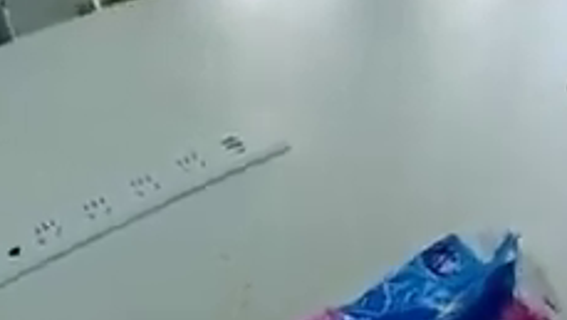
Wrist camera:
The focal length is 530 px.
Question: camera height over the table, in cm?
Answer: 22.9 cm.

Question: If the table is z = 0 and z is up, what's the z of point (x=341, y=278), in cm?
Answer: 0.0 cm.

